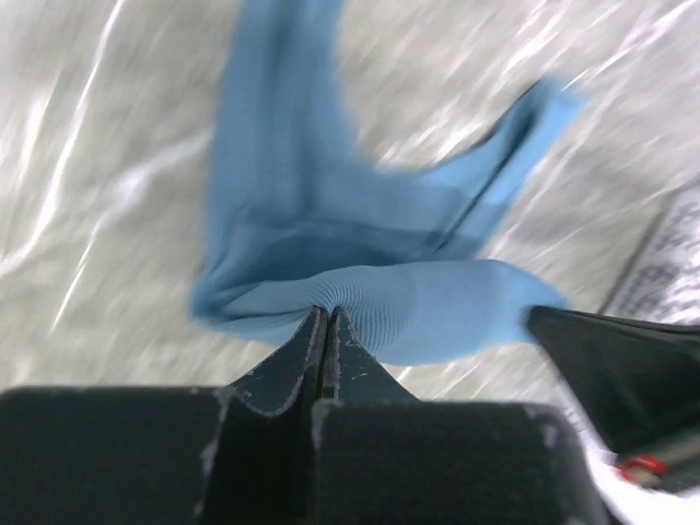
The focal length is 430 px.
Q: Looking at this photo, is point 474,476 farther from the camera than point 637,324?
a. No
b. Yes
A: a.
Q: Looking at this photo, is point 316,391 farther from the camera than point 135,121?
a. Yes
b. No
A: b.
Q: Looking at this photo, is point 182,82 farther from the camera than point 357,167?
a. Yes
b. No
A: b.
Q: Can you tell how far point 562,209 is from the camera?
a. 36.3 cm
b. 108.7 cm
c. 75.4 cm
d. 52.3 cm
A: a.
